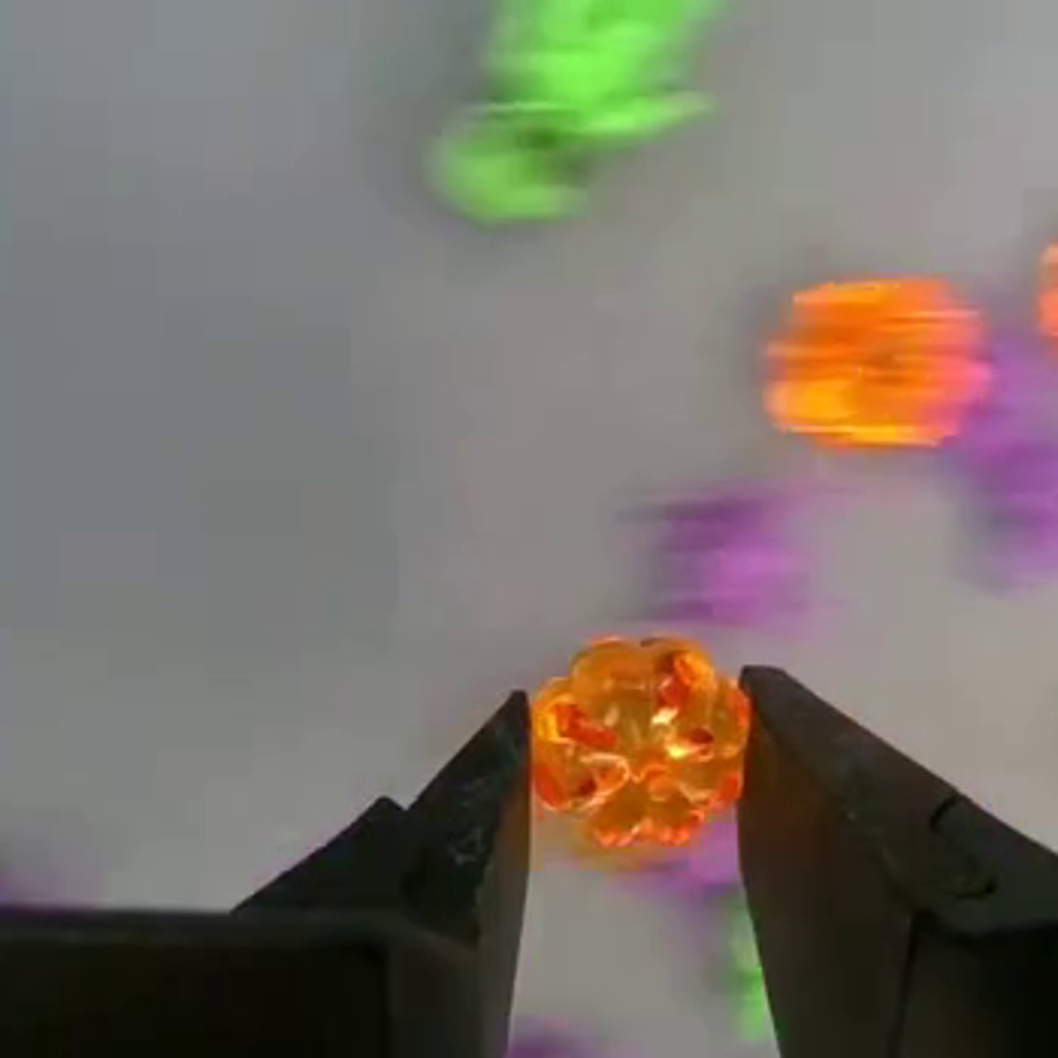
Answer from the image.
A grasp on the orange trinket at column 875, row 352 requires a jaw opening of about 0.023 metres.
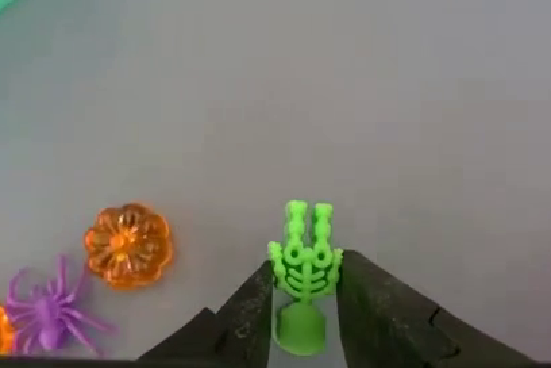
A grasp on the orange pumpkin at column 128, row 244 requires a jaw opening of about 0.022 metres.
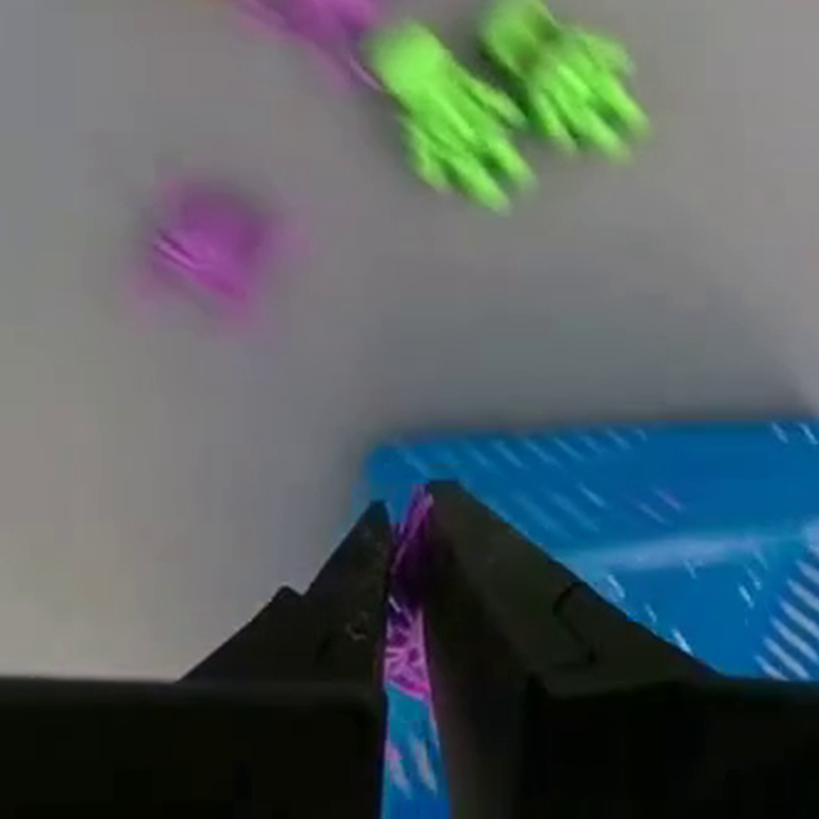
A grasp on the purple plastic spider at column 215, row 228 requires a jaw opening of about 0.021 metres.
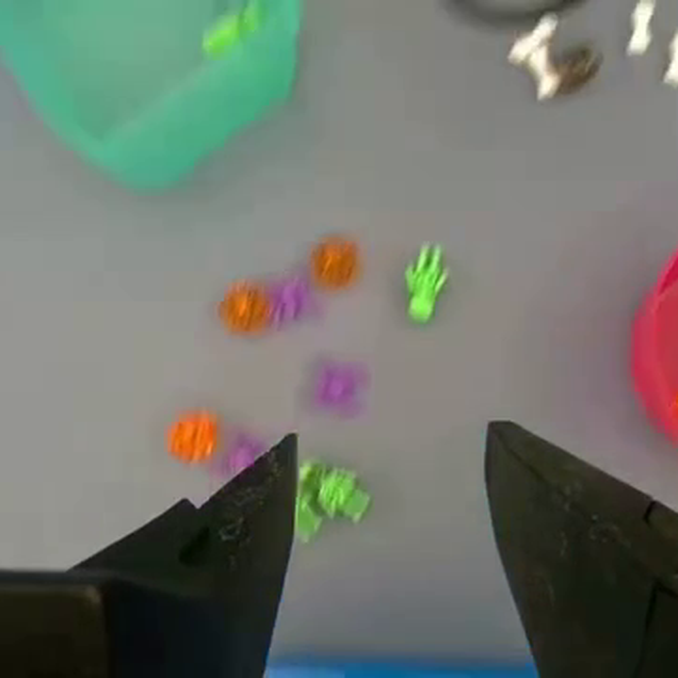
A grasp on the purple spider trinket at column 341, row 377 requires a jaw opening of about 0.023 metres.
